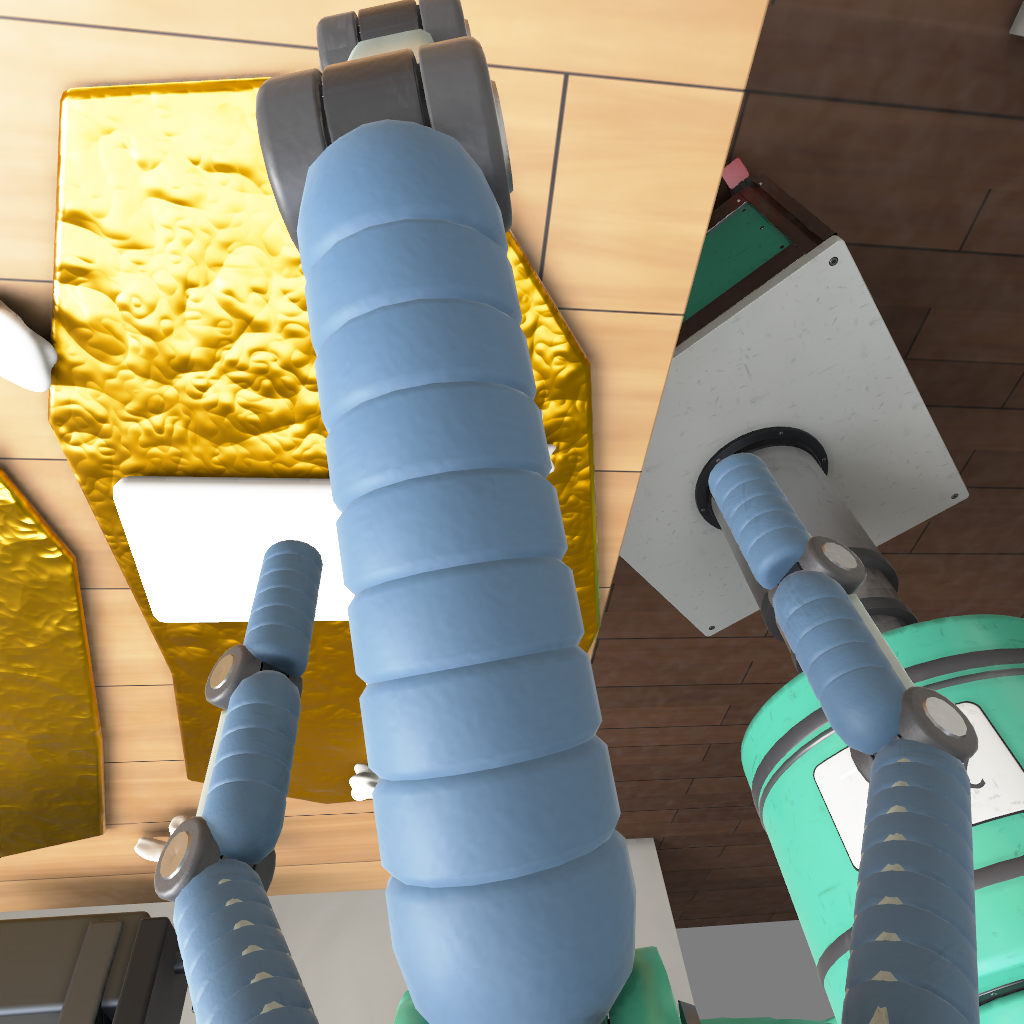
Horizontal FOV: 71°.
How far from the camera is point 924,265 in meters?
1.21

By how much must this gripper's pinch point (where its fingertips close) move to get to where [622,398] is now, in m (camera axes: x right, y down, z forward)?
(0.078, -0.049, 0.296)

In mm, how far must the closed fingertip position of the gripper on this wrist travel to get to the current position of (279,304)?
271

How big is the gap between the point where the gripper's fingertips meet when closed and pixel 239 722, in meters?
0.09

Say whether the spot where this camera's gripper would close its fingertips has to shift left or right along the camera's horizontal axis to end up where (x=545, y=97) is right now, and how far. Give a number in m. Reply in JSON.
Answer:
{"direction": "right", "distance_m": 0.022}

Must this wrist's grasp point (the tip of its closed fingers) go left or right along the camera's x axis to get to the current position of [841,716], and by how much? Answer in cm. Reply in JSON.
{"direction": "right", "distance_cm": 6.9}

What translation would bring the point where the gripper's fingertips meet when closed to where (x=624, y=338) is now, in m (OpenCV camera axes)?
(0.075, -0.082, 0.267)

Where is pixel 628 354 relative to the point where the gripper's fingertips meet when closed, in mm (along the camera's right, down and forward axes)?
(79, -74, 275)

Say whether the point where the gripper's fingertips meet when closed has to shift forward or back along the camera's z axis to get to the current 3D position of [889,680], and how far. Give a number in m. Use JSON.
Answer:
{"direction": "back", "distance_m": 0.037}

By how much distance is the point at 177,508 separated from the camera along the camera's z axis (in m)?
0.46

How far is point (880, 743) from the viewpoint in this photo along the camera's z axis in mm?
134

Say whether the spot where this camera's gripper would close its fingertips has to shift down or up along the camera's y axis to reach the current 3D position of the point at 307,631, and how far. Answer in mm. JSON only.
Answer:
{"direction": "down", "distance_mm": 55}

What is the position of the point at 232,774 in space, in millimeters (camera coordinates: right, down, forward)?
(-56, 53, 144)

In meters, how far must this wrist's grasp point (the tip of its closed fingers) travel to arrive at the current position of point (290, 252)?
0.26

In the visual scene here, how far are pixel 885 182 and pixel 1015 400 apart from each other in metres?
0.59

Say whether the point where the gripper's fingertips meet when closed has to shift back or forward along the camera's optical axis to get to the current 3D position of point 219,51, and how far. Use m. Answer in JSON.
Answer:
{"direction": "forward", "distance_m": 0.152}

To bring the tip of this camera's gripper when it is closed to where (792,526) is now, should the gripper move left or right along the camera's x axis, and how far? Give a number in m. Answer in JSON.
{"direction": "right", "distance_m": 0.072}

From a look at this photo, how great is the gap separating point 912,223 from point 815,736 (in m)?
0.93

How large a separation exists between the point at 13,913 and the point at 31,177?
8.560ft

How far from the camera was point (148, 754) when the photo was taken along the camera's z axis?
0.68 meters
